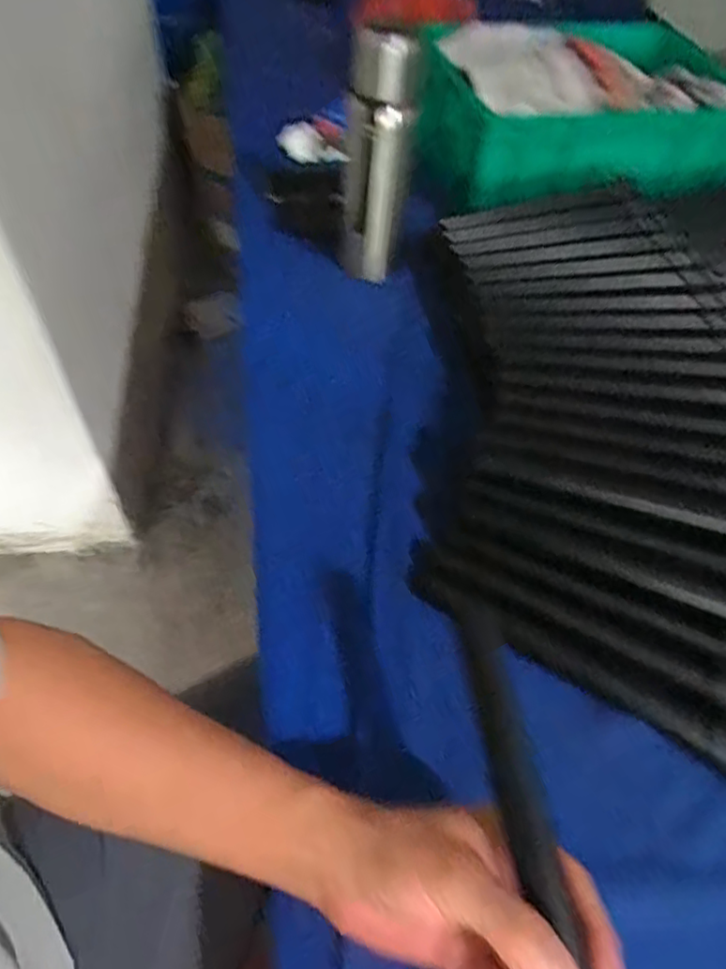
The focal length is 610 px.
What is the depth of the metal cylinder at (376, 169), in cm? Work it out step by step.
Edges: (388, 28), (368, 281)
Physical span ≈ 27.4 cm
Apparent span = √((388 - 368)² + (281 - 28)²) = 254 px
Depth = focal length × physical span / apparent span = 610 × 27.4 / 254 = 65.8 cm
